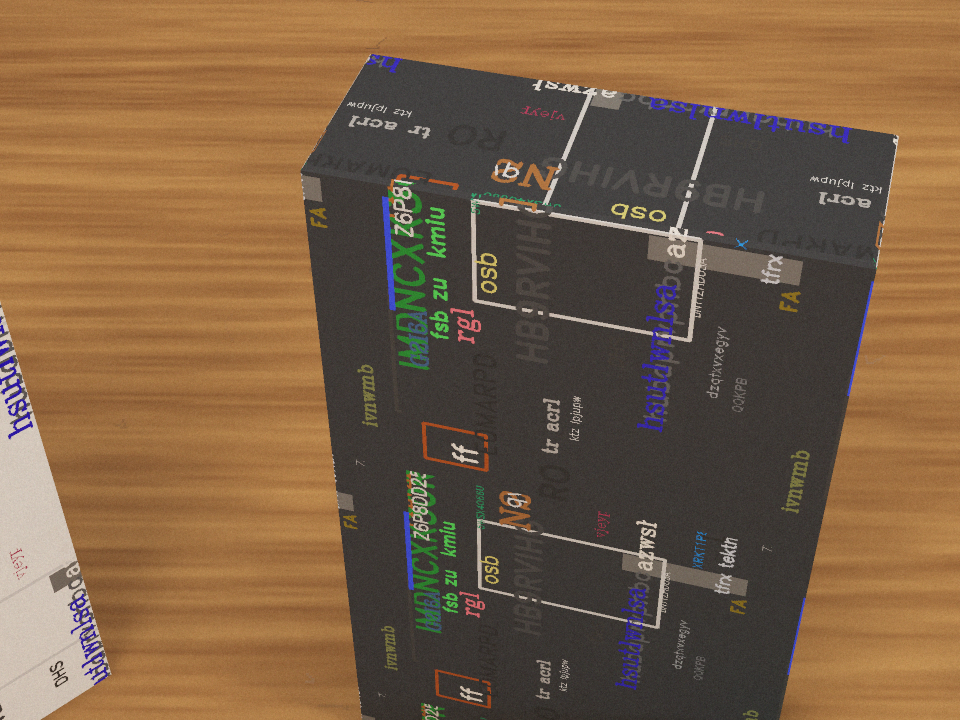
Checking: how far is the box at (582, 388) from my camera right now in cm? Reply in plain English.
Answer: 27.5cm from the camera.
Checking: how far is the surface at (174, 37) from my camera right now in cm? Reply in plain English.
Answer: 58.3cm from the camera.
Checking: how far is the surface at (650, 185) from my camera right now in cm? Reply in plain English.
Answer: 25.3cm from the camera.
Checking: how far is the surface at (485, 137) from my camera right now in cm? Reply in plain English.
Answer: 26.3cm from the camera.
Checking: how far is the surface at (493, 89) from my camera right now in cm? Reply in plain English.
Answer: 27.3cm from the camera.
Checking: how far is the surface at (426, 111) from my camera right now in cm? Reply in plain English.
Answer: 26.9cm from the camera.
Distance from the surface at (599, 609) to the box at (582, 388) in cm? Reply in plain English.
Answer: Approximately 6.1cm.
